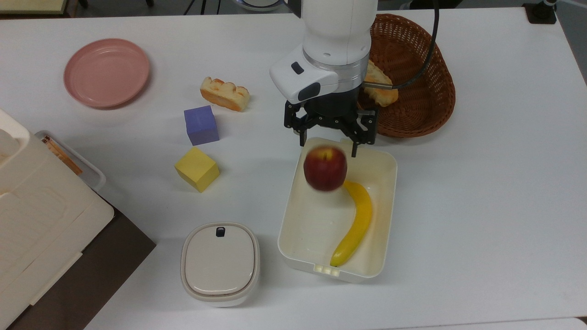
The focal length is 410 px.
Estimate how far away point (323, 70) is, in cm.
50.7
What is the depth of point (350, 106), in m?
0.578
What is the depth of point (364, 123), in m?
0.615
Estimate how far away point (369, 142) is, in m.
0.641
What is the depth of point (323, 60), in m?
0.499
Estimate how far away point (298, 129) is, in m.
0.667
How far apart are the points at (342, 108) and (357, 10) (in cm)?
15.9
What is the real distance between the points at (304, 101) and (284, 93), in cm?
11.2
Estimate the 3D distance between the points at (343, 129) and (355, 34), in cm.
18.7
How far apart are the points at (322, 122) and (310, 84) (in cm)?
13.7
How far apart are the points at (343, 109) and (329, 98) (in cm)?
3.1
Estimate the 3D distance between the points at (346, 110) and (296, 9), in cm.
15.4
